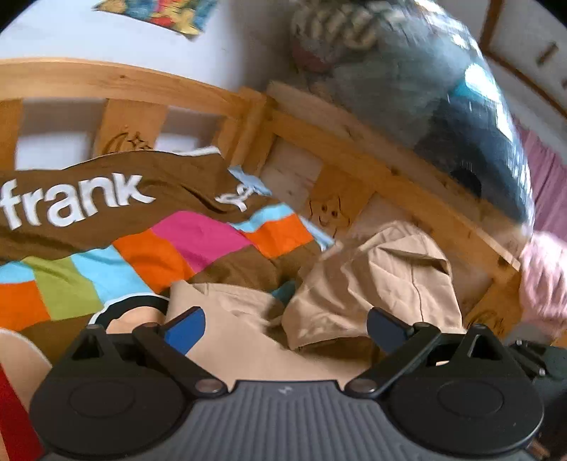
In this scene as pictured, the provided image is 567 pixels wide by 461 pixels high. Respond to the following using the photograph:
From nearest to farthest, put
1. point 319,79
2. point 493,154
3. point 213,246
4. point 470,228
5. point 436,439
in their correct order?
point 436,439 → point 213,246 → point 493,154 → point 470,228 → point 319,79

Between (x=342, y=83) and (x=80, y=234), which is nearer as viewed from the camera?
(x=80, y=234)

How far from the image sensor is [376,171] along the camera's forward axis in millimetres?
475

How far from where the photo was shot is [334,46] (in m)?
0.383

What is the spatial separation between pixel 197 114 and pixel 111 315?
0.418 meters

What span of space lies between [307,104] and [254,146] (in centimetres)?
16.0

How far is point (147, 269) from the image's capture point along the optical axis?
258mm

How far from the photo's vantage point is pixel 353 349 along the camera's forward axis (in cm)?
28.7

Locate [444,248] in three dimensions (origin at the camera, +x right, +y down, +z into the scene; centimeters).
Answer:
(31.4, 0.8, 45.4)

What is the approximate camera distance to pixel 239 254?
30.4 centimetres

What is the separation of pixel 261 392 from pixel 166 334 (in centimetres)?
5.7

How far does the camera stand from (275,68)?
0.556m

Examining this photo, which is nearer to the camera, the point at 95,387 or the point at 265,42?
the point at 95,387

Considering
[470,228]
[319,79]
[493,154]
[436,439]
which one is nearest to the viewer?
[436,439]

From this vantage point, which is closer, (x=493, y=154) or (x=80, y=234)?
(x=80, y=234)

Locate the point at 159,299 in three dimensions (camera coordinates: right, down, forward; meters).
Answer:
(-0.133, 0.057, 0.247)

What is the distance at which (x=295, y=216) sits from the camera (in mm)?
487

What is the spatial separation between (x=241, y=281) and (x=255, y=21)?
548 millimetres

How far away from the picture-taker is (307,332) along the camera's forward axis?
25.1cm

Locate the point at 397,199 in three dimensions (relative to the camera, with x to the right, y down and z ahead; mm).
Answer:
(214, -87, 471)

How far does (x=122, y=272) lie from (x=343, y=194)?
42.4 cm

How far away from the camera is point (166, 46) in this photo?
1.077 feet

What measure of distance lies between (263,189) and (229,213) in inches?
6.21
